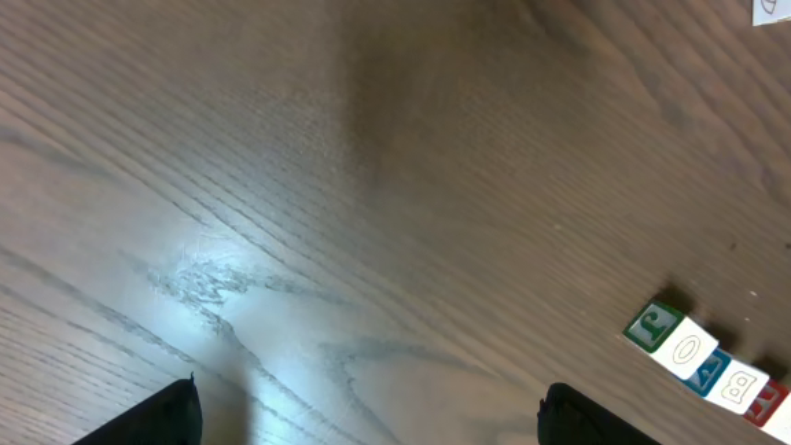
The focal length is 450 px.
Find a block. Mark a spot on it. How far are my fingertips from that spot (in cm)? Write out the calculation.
Where the fingertips would meet: at (367, 406), depth ≈ 9.5 cm
Block: at (662, 331), depth ≈ 25.9 cm
Forward = object depth - fingertip depth = 25.9 - 9.5 = 16.4 cm
Right of the fingertips ≈ 17.1 cm
Down from the fingertips ≈ 1.5 cm
Distance = sqrt(forward^2 + right^2 + down^2) = sqrt(16.4^2 + 17.1^2 + 1.5^2) = 23.7 cm
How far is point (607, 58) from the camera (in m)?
0.243
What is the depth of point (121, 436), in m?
0.068
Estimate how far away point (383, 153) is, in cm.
24.3
